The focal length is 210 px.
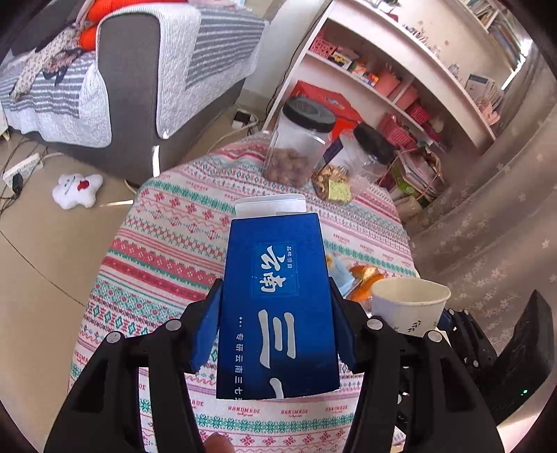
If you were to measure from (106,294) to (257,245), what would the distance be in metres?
0.226

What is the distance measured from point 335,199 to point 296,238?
1.144ft

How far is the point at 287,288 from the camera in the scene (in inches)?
4.11

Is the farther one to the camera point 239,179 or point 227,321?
point 239,179

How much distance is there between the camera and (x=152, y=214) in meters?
0.280

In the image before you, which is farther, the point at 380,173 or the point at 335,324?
the point at 380,173

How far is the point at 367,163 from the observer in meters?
0.347

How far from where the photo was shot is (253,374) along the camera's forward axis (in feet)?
0.260

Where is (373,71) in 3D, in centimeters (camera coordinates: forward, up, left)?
(76.4, 79.1, -49.2)

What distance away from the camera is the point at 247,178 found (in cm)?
39.8

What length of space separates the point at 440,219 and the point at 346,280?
0.809m

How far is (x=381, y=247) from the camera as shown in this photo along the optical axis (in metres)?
0.448

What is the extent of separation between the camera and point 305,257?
0.113 m

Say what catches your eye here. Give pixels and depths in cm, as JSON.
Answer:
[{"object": "orange peel", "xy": [366, 275], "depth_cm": 30.1}, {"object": "sofa", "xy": [139, 87], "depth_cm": 28.2}, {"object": "blue carton box", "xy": [278, 307], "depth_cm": 9.9}]

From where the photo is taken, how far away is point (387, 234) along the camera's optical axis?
48.3 cm

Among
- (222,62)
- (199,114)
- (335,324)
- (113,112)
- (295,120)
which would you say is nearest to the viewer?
(335,324)

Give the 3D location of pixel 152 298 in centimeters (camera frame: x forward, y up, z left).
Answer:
(22.5, -8.4, 15.0)

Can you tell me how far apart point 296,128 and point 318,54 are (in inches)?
30.27
